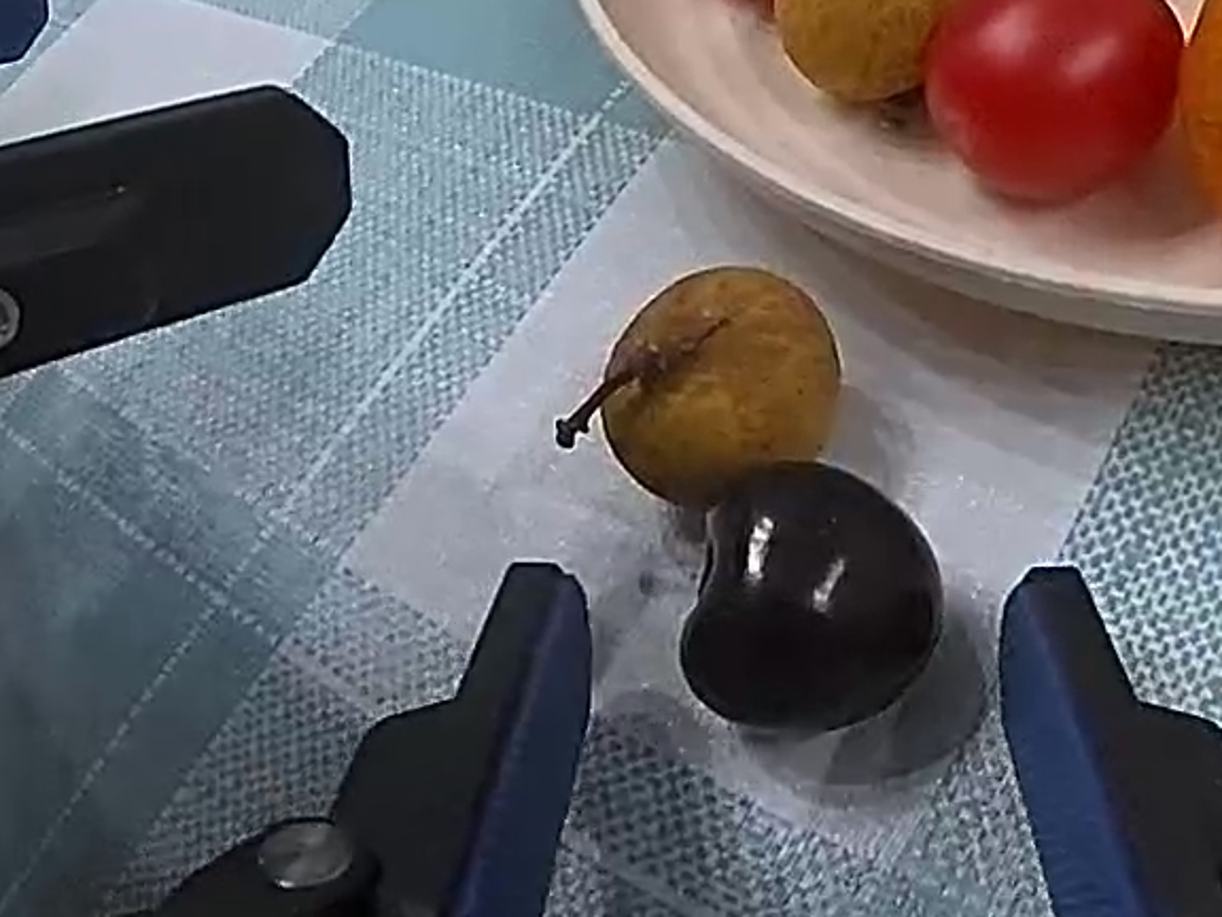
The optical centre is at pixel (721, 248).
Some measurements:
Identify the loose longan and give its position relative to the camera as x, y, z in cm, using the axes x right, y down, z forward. (-0.6, 0.9, 13.3)
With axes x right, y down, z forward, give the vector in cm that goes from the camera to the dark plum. (0.2, 2.7, 11.7)
